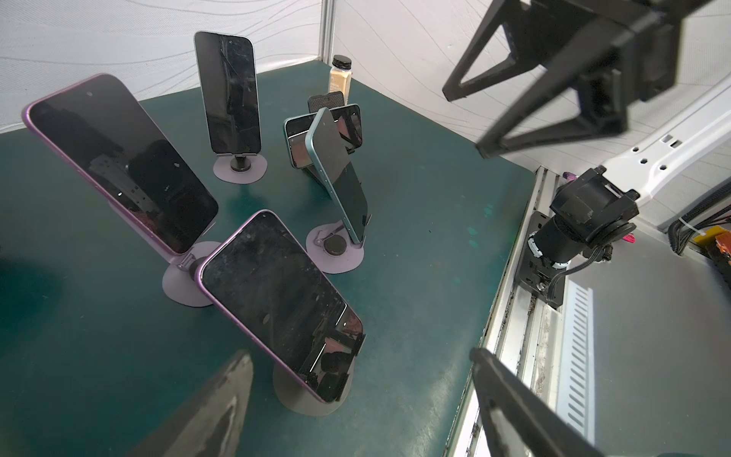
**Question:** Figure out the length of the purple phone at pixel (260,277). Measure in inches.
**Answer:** The maximum extent of the purple phone at pixel (260,277) is roughly 6 in.

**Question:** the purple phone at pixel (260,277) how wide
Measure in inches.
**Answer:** Edge to edge, the purple phone at pixel (260,277) spans 3 in.

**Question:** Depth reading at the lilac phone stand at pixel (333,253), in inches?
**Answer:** The lilac phone stand at pixel (333,253) appears at a camera distance of 14 in.

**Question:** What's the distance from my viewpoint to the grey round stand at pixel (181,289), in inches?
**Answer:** Seen from the camera, the grey round stand at pixel (181,289) lies at a depth of 12 in.

